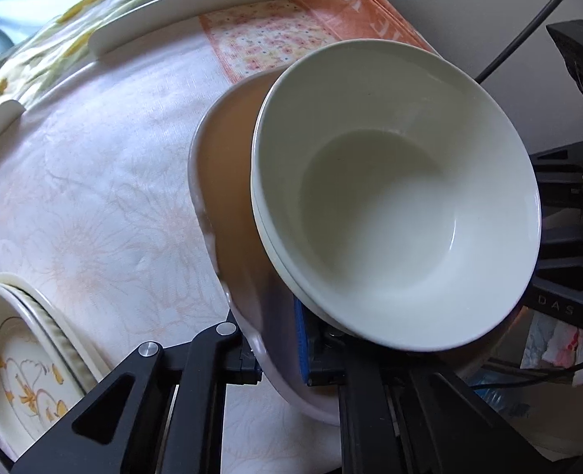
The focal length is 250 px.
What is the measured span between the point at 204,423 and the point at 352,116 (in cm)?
11.5

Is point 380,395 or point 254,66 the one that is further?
point 254,66

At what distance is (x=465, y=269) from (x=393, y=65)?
0.280ft

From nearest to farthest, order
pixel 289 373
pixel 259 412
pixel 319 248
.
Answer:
pixel 289 373
pixel 319 248
pixel 259 412

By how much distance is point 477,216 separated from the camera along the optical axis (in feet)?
0.291

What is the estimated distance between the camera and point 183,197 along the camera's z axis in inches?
5.28

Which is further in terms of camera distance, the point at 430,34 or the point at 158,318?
the point at 430,34

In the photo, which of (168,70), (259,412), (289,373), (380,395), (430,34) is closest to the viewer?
(380,395)

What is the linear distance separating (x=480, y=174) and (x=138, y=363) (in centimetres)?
14.5

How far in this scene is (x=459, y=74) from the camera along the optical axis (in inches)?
2.66

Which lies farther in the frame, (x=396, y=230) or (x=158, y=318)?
(x=158, y=318)

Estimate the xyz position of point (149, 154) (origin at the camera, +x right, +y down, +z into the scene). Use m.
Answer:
(-0.089, -0.050, 0.135)

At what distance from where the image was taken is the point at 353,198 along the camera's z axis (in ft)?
0.330

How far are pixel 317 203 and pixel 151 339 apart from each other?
0.115 m

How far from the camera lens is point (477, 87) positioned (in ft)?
0.216

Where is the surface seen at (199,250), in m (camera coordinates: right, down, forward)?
(-0.049, 0.007, 0.131)

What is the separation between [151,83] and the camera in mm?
143

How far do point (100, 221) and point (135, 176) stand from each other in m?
0.037

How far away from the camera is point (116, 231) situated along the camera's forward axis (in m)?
0.125

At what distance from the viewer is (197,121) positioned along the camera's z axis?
0.142 meters

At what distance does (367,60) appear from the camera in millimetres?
74

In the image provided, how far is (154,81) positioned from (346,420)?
219mm

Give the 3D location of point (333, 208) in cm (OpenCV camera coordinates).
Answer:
(1.7, -1.1, 9.9)
